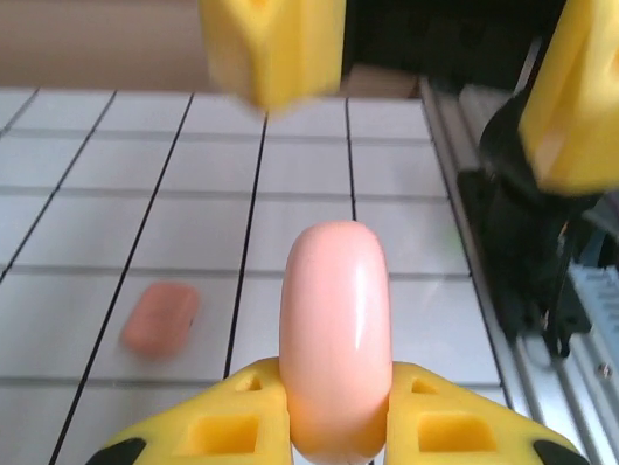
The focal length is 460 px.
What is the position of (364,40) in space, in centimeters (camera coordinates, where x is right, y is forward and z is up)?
(1.7, 14.3, 6.0)

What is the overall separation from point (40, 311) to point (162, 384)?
0.412ft

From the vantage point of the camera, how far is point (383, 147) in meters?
0.527

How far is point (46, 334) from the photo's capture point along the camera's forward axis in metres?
0.358

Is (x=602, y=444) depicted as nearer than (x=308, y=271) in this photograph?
No

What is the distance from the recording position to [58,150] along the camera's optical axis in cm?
51.7

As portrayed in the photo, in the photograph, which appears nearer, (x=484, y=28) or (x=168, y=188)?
(x=484, y=28)

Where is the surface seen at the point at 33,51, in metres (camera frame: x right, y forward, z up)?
(-0.379, 0.637, 0.248)

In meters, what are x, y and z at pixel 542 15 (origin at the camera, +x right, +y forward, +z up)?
(0.065, 0.123, 0.060)

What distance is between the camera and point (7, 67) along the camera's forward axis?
653 mm

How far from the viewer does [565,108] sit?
0.067 meters

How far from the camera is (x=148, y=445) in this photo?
6.3 centimetres

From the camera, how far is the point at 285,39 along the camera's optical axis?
3.13 inches

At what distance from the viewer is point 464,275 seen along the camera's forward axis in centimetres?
40.0

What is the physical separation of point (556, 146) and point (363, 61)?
9.2 cm

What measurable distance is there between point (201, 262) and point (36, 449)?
174 mm

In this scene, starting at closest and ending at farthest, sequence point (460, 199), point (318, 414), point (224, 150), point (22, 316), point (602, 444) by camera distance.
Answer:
point (318, 414) < point (602, 444) < point (22, 316) < point (460, 199) < point (224, 150)

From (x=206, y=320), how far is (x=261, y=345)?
5.0 centimetres

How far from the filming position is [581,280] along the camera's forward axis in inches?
15.55

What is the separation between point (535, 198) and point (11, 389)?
0.396 meters

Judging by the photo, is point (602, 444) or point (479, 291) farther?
point (479, 291)

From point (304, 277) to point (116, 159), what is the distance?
0.486 m

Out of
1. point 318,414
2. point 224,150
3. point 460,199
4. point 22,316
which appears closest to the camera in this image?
point 318,414
